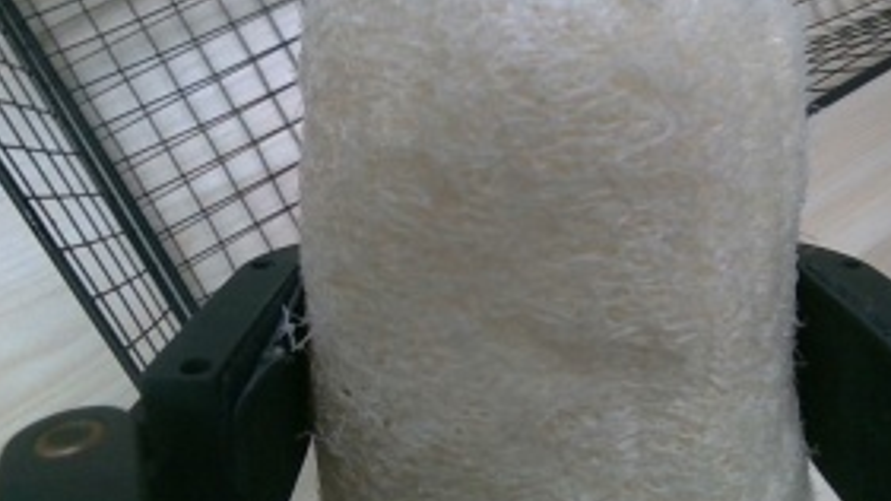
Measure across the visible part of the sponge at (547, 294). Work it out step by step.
Physical size: about 5.4 cm
Opposite edges: (309, 299), (794, 290)
Size in pixels = sqrt((794 - 309)^2 + (299 - 290)^2) = 485 px
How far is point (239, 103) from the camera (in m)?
0.234
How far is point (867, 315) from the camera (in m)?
0.076
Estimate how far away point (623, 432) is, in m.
0.070
